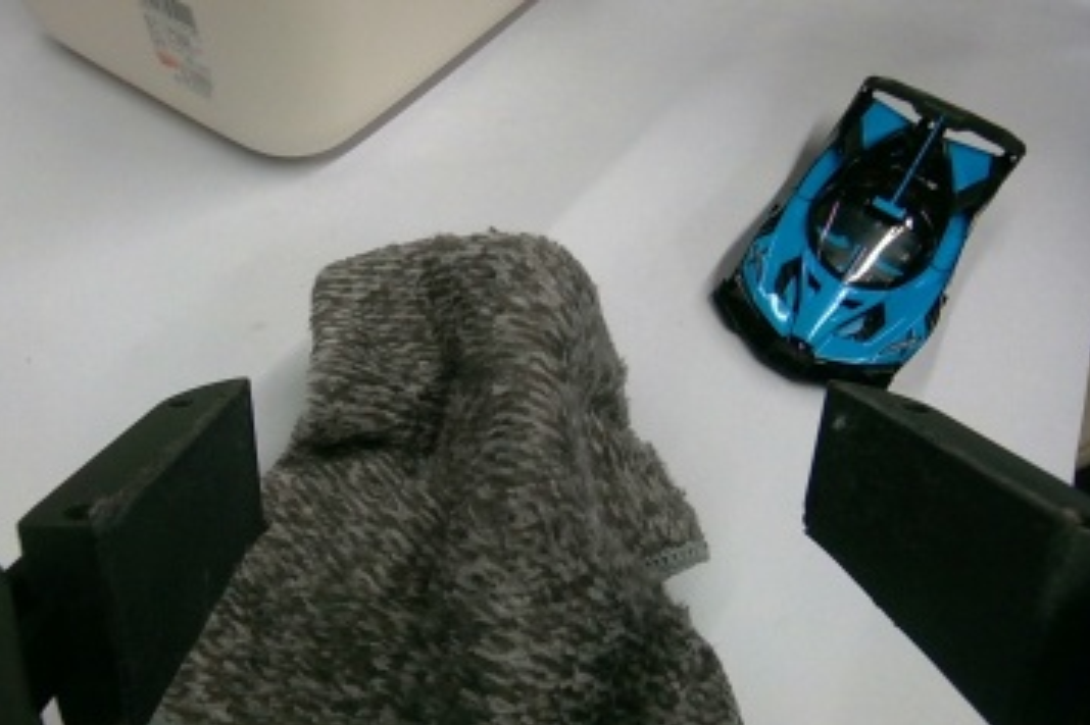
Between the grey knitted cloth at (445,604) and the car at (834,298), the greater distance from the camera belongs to the car.
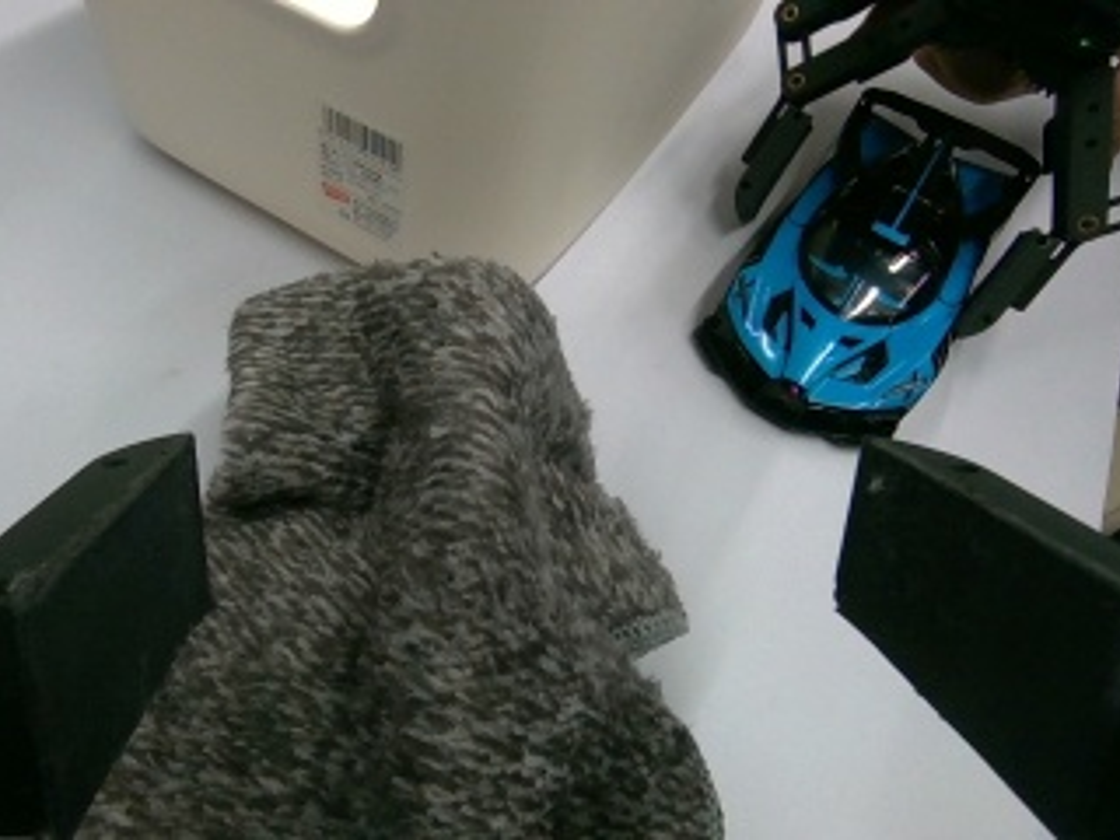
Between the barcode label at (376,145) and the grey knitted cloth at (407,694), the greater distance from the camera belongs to the barcode label.
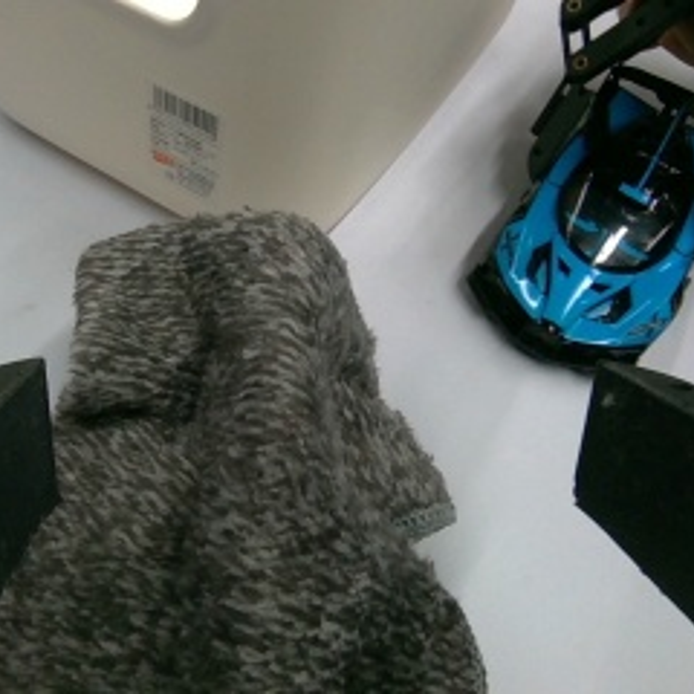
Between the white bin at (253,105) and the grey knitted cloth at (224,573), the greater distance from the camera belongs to the white bin.
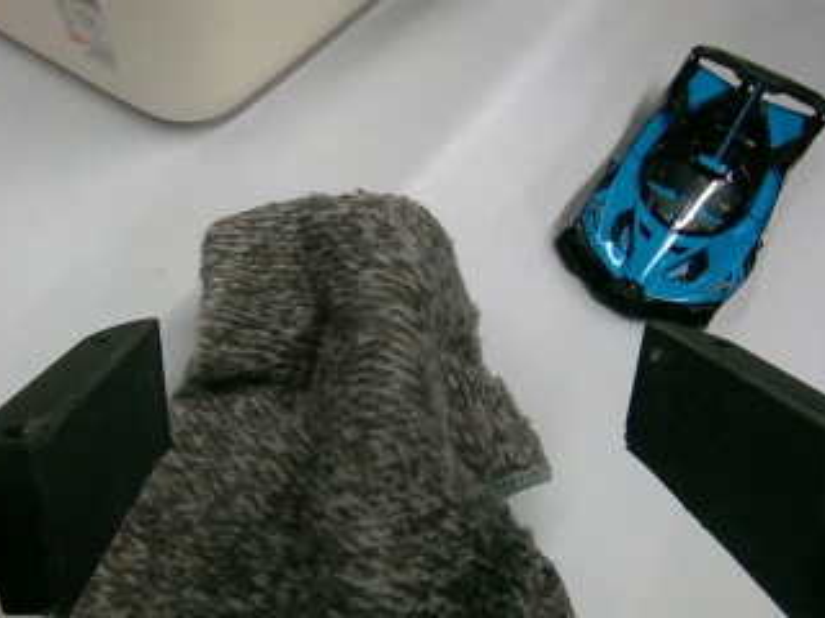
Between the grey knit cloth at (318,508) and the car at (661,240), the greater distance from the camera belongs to the car.
